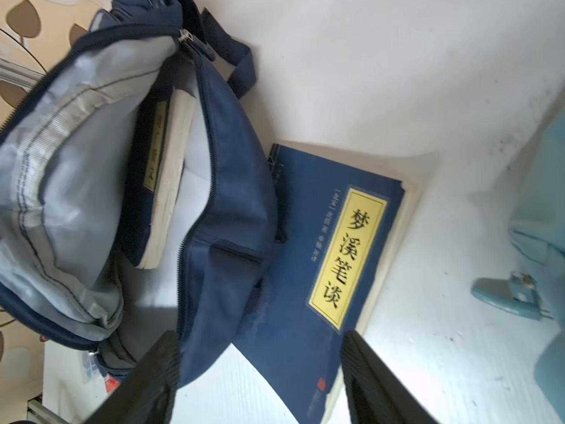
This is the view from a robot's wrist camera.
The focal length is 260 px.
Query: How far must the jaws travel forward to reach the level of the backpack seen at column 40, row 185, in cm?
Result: approx. 9.1 centimeters
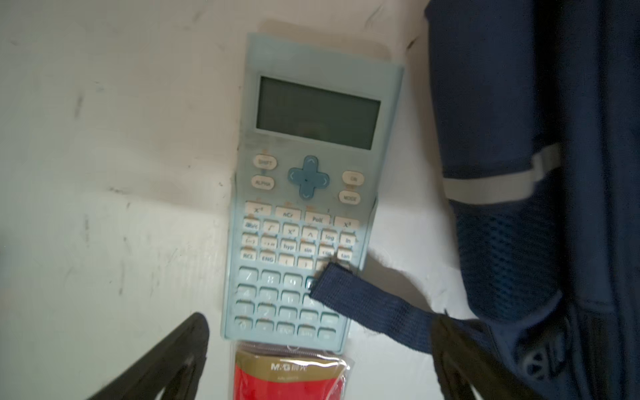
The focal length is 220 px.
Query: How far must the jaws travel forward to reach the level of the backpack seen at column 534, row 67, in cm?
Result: approx. 5.0 centimeters
